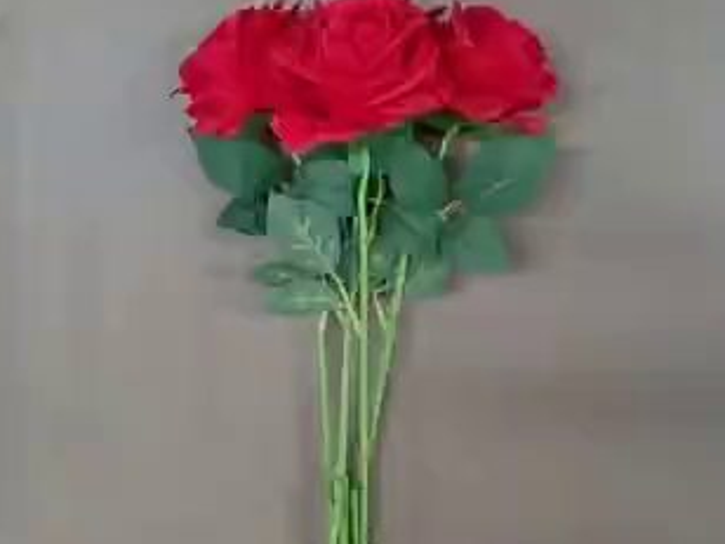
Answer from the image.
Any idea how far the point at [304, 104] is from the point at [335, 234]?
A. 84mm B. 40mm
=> A.
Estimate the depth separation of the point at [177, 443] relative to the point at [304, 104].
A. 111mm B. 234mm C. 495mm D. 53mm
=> A.
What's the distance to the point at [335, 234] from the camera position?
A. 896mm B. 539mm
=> B.
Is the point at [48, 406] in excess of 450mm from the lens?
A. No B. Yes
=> B.
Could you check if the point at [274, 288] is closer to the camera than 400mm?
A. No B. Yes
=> A.
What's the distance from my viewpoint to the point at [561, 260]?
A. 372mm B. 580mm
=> B.
